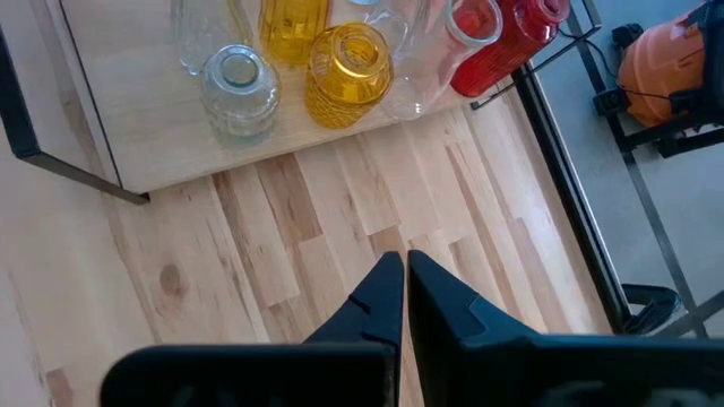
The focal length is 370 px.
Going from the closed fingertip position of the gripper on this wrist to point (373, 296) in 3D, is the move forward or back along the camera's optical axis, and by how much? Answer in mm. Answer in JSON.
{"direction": "back", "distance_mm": 35}

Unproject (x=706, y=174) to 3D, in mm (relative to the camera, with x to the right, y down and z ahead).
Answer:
(1750, -151, 1886)

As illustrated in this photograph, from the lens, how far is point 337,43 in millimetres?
278

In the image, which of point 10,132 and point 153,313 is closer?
point 10,132

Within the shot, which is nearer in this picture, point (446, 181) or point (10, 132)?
point (10, 132)

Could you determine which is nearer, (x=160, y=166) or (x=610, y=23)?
(x=160, y=166)

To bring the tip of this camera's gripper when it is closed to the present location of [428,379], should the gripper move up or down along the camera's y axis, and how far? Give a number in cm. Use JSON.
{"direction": "down", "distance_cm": 2.0}

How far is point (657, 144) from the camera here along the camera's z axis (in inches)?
69.63

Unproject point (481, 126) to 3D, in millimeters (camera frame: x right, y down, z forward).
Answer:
(147, -102, 480)

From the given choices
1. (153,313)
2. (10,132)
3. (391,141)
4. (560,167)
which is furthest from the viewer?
(560,167)

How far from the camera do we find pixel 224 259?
0.36m

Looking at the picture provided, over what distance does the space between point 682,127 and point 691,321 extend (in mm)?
927

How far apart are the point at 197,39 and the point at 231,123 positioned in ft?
0.24

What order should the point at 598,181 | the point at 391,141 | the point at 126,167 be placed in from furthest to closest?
1. the point at 598,181
2. the point at 391,141
3. the point at 126,167

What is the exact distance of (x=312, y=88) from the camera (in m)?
0.31

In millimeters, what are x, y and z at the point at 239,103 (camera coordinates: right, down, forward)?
(-92, -71, 261)

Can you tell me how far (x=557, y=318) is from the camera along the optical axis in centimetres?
46.8

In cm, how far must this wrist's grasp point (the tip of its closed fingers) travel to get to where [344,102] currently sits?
21.5

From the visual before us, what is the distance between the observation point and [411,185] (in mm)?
437

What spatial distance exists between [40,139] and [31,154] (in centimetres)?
20.7

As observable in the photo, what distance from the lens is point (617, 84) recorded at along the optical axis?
1728mm

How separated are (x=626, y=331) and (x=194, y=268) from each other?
0.53 m

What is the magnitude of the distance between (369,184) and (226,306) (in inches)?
7.72

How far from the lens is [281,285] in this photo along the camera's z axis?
1.232 feet

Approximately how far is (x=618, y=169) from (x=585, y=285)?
5.038 feet

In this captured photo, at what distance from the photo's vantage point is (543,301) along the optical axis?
0.47 metres

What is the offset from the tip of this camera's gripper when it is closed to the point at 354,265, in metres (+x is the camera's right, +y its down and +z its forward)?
(-0.026, 0.049, 0.293)
